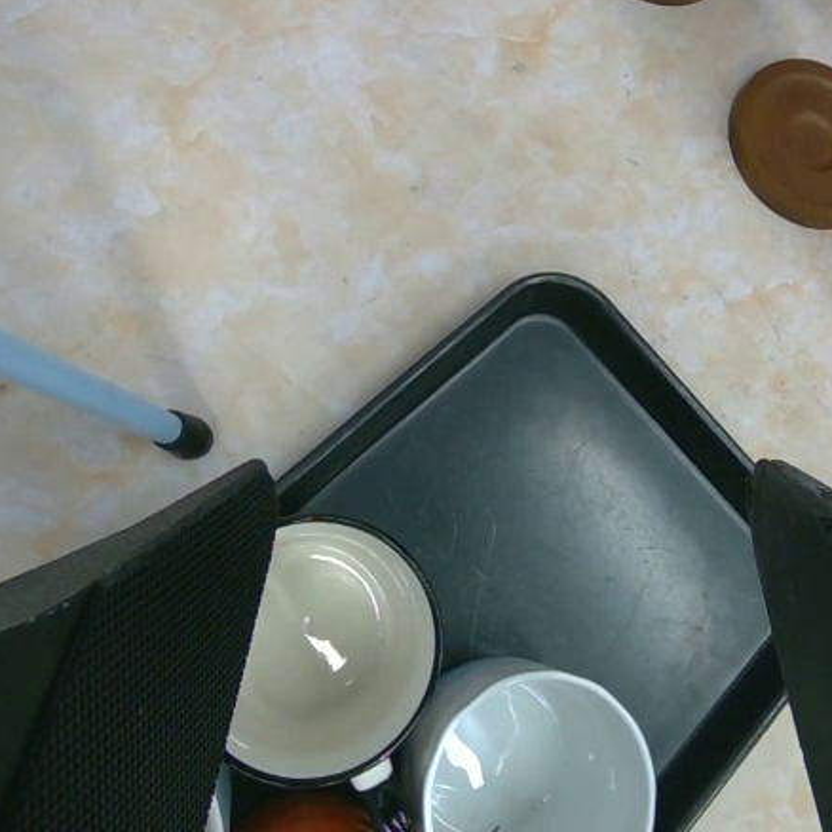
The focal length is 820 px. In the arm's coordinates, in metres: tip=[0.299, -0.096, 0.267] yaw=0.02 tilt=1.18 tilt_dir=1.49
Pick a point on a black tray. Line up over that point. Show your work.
Black tray: pixel (540, 462)
Where the gripper would land: (410, 553)
Gap right in the picture ≈ 0.075 m
Gap up in the picture ≈ 0.055 m
Picture right, in the arm's axes = (cos(yaw), sin(yaw)) = (cos(0.02), sin(0.02)) = (1.000, 0.020)
Picture up, in the arm's axes = (-sin(yaw), cos(yaw)) = (-0.020, 1.000)
Move = gap right × picture right + gap up × picture up = 0.075 × (1.000, 0.020) + 0.055 × (-0.020, 1.000) = (0.074, 0.057) m
Target = tip + move = (0.299, -0.096) + (0.074, 0.057) = (0.373, -0.039) m
Distance to move = √(0.074² + 0.057²) = 0.093 m
Lined up to begin with (within 0.02 m)? 0.093 ≥ 0.02, so no
